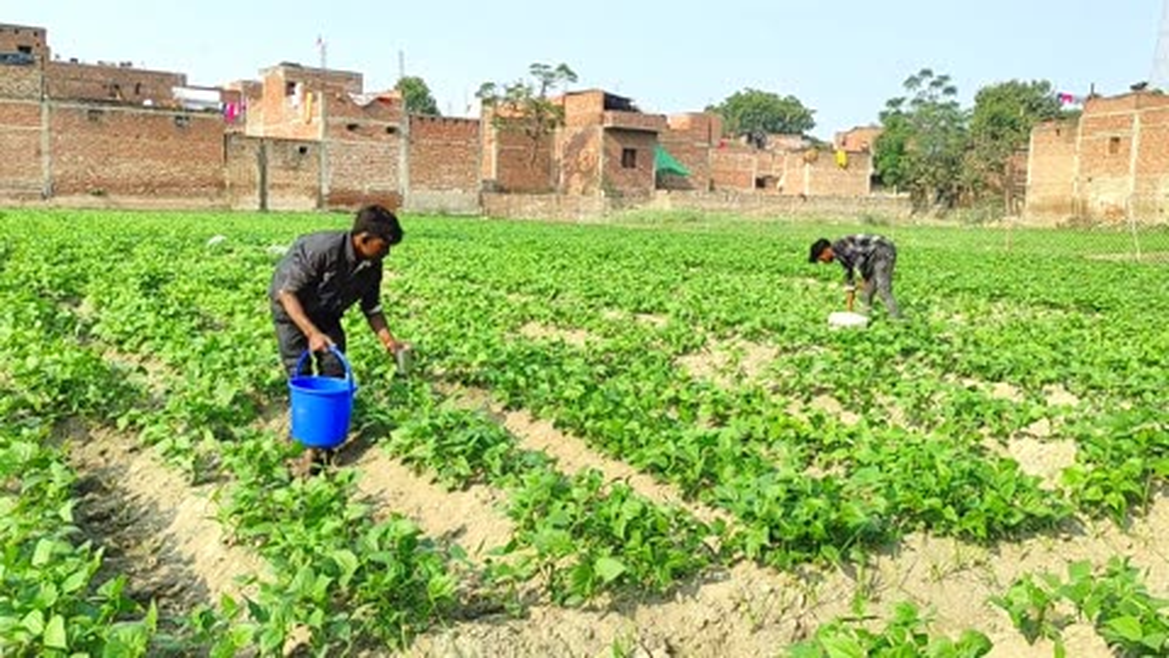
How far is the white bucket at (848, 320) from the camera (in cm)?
975.0
